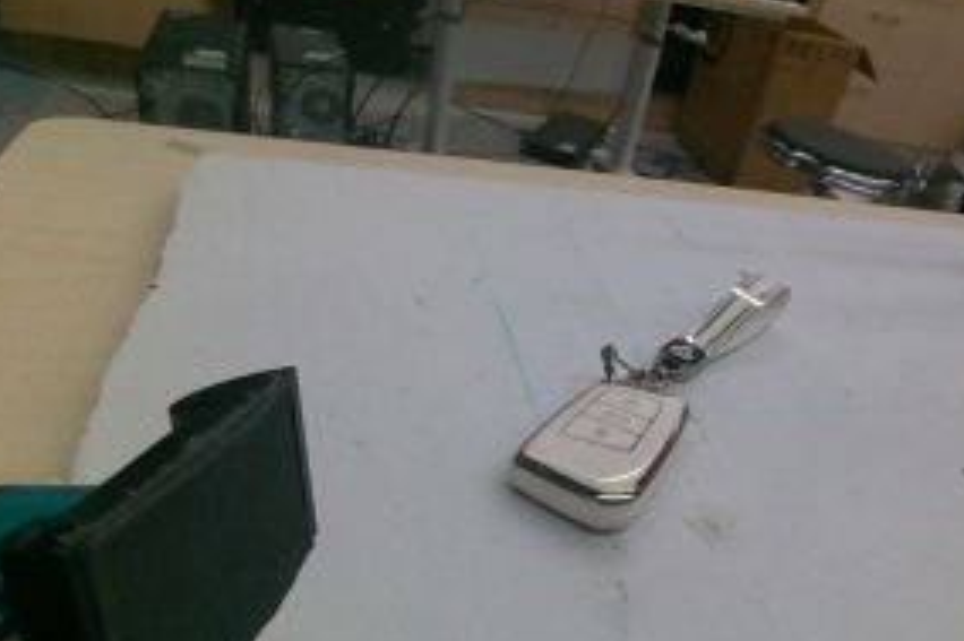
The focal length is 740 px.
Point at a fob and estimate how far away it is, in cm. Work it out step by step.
Position in the image: (588, 462)
Edge pixels: (550, 419), (655, 475)
Size in the image = √((655 − 550)² + (475 − 419)²) = 119 px
True size ≈ 3.8 cm
Depth = focal length × true size / size in the image = 740 × 3.8 / 119 = 23.6 cm
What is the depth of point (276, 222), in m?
0.33
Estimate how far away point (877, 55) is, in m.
2.72
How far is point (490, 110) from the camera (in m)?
2.54
